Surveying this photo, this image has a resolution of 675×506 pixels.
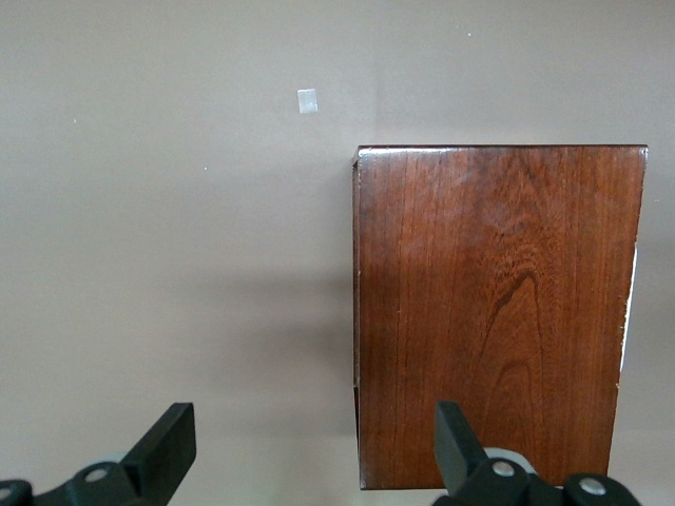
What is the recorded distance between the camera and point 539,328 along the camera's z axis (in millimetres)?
385

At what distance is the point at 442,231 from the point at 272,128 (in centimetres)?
29.9

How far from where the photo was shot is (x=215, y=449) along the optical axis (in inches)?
25.14

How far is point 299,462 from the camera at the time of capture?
2.116ft

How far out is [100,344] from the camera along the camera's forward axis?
1.987 feet

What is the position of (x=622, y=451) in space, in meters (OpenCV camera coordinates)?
(0.452, 0.311, 0.649)

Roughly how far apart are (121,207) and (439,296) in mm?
452

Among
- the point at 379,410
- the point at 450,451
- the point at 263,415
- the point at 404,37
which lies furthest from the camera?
the point at 263,415

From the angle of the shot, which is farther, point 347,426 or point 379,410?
point 347,426

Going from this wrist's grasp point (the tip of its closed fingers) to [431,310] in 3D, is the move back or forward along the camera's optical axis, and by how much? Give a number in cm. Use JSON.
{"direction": "forward", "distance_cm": 21.6}

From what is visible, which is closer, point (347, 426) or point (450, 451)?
point (450, 451)

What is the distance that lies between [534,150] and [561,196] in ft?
0.160

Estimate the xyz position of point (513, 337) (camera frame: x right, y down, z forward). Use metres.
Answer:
(0.163, 0.076, 0.386)

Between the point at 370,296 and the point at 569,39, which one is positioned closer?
the point at 370,296

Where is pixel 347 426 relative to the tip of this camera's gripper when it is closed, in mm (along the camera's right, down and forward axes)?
(21, 200, 470)

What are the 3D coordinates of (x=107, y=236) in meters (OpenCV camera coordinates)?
(-0.331, -0.030, 0.575)

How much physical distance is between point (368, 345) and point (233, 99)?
14.65 inches

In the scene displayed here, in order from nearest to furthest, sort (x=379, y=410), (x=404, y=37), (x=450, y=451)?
1. (x=450, y=451)
2. (x=379, y=410)
3. (x=404, y=37)

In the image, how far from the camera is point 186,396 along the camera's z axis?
62.0 centimetres

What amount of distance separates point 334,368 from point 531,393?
0.969 ft

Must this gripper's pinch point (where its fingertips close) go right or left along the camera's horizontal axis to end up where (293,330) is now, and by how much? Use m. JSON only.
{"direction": "left", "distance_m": 0.059}

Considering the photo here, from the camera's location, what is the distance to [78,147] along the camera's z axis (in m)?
0.551

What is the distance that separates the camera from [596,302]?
380 mm

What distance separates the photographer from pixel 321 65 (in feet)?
1.755

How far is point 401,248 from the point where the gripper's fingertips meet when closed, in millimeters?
227

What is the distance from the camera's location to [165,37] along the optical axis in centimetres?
52.6

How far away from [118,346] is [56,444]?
19.9cm
